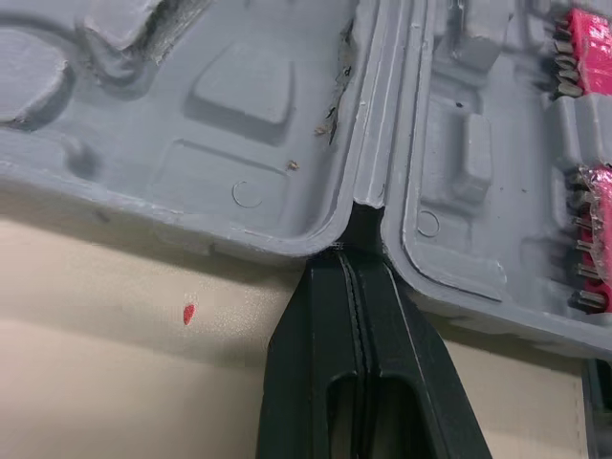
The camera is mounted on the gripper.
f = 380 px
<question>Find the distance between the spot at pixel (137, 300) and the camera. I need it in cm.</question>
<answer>8.6</answer>
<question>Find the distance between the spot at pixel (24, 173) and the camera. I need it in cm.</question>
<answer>7.3</answer>
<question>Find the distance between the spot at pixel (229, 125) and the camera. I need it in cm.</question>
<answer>10.2</answer>
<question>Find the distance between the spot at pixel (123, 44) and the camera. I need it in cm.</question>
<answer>9.8</answer>
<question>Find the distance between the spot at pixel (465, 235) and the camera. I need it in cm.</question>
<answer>10.8</answer>
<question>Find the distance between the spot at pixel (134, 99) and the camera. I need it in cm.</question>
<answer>9.8</answer>
